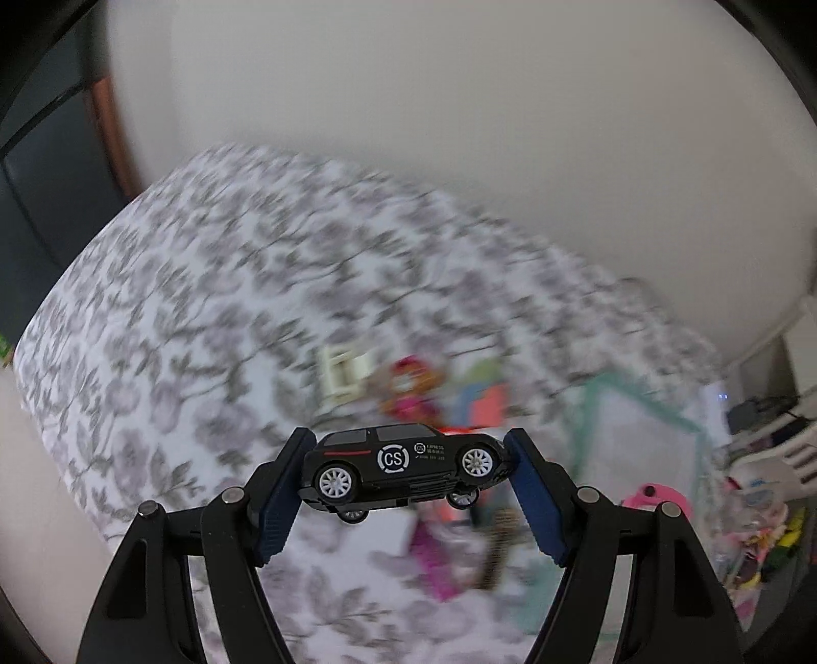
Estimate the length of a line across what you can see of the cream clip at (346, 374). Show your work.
True size ≈ 5.0 cm
Endpoints: (319, 377), (373, 372)
Size in the image = √((373 − 319)² + (377 − 372)²) = 54 px
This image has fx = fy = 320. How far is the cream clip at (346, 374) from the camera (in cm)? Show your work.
Distance = focal length × true size / size in the image = 320 × 5.0 / 54 = 29.6 cm
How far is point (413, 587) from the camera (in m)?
0.216
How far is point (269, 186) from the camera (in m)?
0.455
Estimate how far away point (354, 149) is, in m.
0.500
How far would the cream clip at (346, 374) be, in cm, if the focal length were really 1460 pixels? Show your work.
Distance = focal length × true size / size in the image = 1460 × 5.0 / 54 = 135.2 cm
